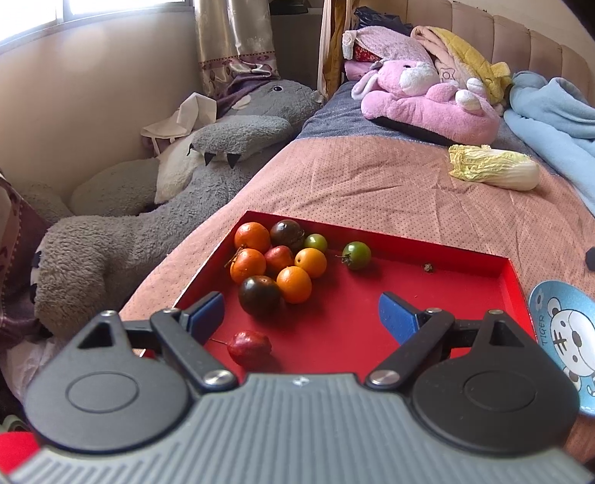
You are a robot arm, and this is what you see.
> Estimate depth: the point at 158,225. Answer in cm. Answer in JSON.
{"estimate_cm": 70.3}
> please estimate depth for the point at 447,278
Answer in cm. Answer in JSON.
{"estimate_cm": 29.7}
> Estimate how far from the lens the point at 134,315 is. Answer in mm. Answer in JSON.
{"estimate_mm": 257}
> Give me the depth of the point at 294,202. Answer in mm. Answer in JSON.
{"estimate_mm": 398}
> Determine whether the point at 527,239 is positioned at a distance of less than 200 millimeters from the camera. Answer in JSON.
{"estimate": false}
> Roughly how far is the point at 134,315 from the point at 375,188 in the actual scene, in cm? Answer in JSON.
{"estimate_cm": 37.7}
